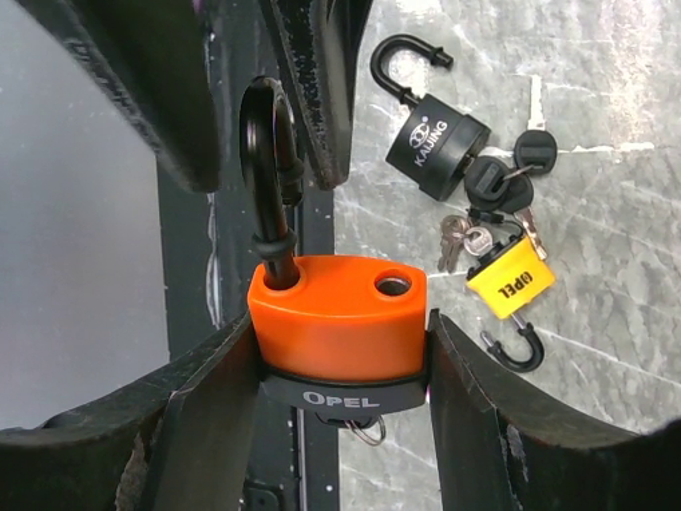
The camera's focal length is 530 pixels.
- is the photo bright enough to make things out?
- yes, it's well lit
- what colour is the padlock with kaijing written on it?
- the kaijing padlock is black.
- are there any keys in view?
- yes, there are some keys near the padlocks on the floor.
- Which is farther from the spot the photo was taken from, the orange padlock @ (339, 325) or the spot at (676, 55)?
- the spot at (676, 55)
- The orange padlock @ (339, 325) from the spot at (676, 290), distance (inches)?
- 11 in
